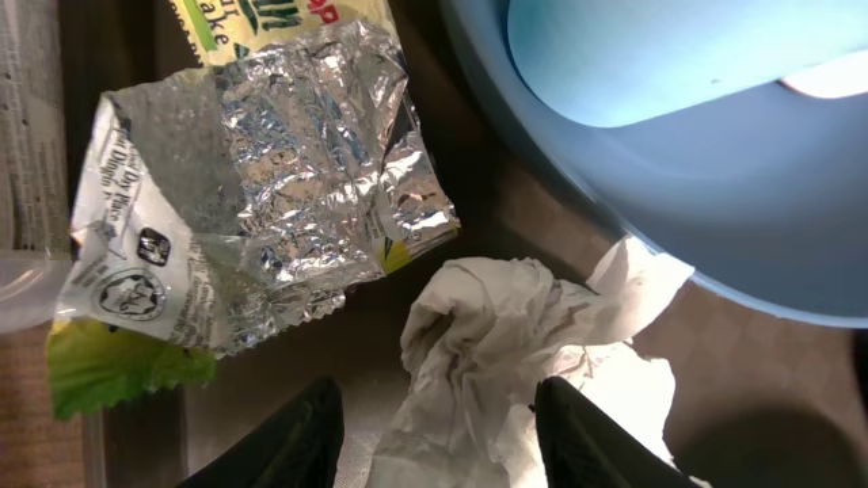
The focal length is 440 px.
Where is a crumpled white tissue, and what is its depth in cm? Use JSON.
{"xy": [509, 338], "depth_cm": 9.3}
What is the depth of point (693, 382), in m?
0.140
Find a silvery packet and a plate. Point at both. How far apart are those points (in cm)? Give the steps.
Silvery packet: at (284, 176), depth ≈ 11.3 cm
Plate: at (705, 204), depth ≈ 13.8 cm
Difference in the image plane ≈ 12.4 cm
Depth difference = 13.8 - 11.3 = 2.5 cm
Total distance = sqrt(difference in the image plane^2 + depth difference^2) = sqrt(12.4^2 + 2.5^2) = 12.6 cm
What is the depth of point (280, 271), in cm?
10.9
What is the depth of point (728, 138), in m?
0.145
